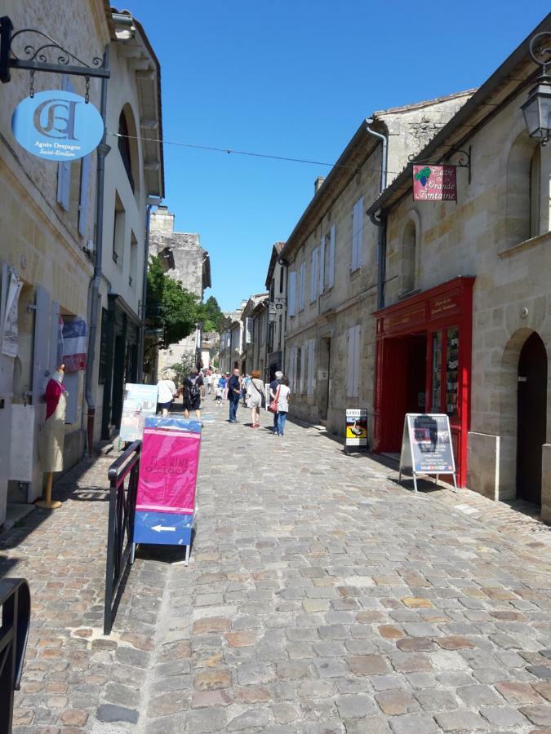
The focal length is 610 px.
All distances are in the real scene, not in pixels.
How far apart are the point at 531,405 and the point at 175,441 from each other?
4.75 m

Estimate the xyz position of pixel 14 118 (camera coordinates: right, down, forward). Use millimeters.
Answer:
(-2225, -2117, 5164)

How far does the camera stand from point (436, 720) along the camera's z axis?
276cm

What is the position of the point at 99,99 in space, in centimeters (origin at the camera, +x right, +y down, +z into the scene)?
(-296, -450, 1021)

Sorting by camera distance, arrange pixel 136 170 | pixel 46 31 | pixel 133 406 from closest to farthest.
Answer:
1. pixel 46 31
2. pixel 133 406
3. pixel 136 170

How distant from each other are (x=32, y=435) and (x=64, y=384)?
3.01 meters

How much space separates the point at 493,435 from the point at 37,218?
5982mm

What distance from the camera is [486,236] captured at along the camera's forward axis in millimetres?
8211

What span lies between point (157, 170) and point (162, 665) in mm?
17745

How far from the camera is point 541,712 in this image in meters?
2.84

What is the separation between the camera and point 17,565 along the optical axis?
14.9 ft

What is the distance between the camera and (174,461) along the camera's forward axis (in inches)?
194

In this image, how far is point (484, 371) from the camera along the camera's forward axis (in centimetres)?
803

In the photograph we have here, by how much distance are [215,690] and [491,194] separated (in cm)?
719

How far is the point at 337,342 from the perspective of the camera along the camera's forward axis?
16.8 meters

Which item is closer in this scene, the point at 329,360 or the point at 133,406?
the point at 133,406

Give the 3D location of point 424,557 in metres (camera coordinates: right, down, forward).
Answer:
(1.30, 1.67, 5.30)

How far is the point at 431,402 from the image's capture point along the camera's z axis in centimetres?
991

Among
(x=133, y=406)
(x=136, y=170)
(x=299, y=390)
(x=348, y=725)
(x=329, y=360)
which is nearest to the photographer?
(x=348, y=725)

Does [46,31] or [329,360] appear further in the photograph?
[329,360]

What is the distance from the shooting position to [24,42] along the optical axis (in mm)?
5684

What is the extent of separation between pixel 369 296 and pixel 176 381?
19.3 m

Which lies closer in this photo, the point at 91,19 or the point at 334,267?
the point at 91,19
